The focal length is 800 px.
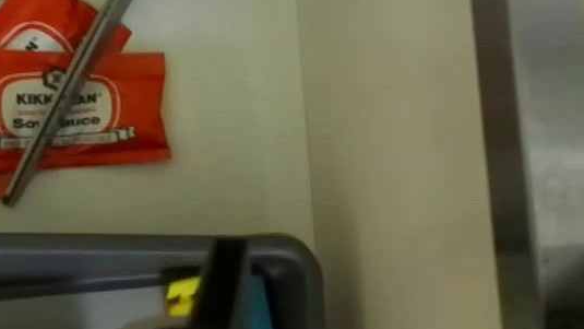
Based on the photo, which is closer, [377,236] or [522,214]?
[522,214]

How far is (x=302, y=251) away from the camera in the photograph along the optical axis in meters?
0.25

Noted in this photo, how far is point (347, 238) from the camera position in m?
0.27

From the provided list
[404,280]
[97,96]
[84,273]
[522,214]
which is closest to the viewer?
[522,214]

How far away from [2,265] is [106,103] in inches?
2.89

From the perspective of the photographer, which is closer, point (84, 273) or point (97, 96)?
point (84, 273)

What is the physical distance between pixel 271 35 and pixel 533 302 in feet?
0.59

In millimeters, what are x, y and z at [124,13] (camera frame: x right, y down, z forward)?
(-61, -55, 298)

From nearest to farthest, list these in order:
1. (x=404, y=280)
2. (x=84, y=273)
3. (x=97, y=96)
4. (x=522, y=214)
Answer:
(x=522, y=214)
(x=404, y=280)
(x=84, y=273)
(x=97, y=96)

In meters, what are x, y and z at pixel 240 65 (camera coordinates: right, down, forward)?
(-0.019, -0.038, 0.306)

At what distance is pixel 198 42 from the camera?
0.994 feet

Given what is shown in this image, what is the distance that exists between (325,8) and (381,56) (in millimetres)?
54

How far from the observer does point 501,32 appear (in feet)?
0.55

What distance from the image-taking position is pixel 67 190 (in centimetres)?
28.4

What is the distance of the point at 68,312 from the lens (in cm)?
26.8

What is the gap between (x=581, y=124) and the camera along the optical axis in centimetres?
16.4

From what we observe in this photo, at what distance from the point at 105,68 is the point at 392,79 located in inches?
4.52

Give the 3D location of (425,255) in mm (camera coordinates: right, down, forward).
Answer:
(35, 24, 210)

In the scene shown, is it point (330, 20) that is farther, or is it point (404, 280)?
point (330, 20)

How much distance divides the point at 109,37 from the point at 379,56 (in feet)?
0.36

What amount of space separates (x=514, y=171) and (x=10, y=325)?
0.585 ft

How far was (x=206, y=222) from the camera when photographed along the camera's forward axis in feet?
0.96

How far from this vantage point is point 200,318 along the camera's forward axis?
12.5 cm
